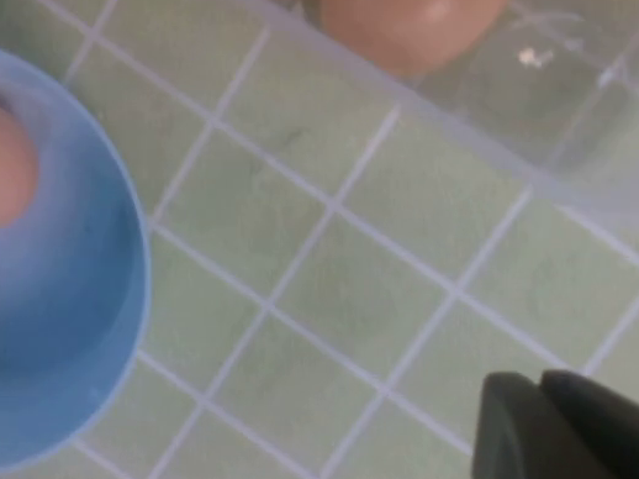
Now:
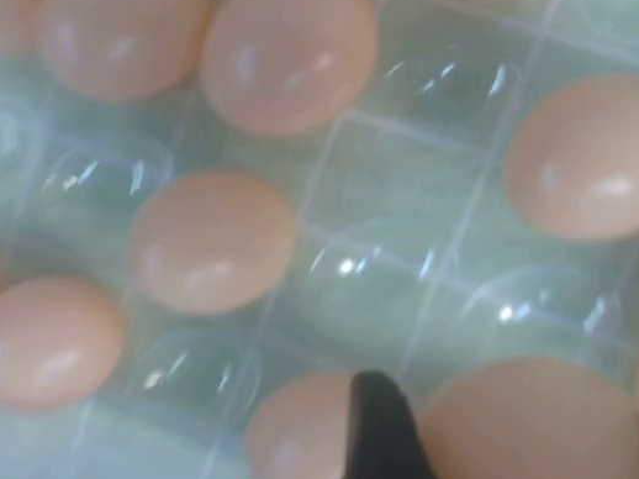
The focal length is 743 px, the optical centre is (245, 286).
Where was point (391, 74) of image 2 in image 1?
out of view
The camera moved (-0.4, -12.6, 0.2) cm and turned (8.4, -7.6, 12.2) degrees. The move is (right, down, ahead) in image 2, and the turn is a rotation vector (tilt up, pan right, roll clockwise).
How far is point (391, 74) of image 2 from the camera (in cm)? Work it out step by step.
Match in image 1: out of view, so can't triangulate
Estimated depth ~ 22.2 cm
